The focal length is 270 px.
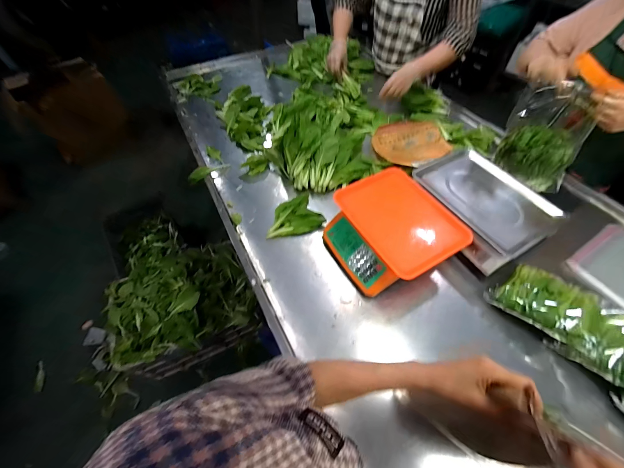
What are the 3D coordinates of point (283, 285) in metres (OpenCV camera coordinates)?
(-0.074, 0.135, 0.703)

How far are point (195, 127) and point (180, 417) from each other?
3.765 feet

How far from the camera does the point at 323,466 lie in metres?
0.235

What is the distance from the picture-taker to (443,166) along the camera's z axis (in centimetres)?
81.3

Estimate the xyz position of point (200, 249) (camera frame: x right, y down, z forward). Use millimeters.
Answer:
(-574, 79, 1387)

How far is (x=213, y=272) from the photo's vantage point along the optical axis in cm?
126.0

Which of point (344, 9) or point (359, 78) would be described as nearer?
point (344, 9)

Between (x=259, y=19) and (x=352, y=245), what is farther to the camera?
(x=259, y=19)

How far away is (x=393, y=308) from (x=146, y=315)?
1034 millimetres

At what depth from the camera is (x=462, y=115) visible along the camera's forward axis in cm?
117.3

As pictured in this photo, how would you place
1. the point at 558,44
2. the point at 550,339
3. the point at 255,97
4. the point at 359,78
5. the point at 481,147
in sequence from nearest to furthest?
the point at 550,339
the point at 558,44
the point at 481,147
the point at 255,97
the point at 359,78

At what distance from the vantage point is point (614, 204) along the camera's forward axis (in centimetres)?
84.0

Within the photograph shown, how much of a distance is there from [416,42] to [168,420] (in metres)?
1.438

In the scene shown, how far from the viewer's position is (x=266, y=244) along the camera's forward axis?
0.792 metres

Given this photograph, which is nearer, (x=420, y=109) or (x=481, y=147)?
(x=481, y=147)

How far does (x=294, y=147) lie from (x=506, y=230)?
0.655 m

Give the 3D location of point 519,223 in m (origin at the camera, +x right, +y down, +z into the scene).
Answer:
(0.553, -0.029, 0.719)

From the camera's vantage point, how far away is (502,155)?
0.835m

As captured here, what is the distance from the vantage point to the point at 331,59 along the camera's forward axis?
113.9 centimetres

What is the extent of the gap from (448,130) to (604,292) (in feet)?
2.217

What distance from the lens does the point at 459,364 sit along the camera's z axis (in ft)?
1.152

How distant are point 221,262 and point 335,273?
30.89 inches

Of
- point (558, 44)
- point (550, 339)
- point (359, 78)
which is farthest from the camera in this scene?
point (359, 78)
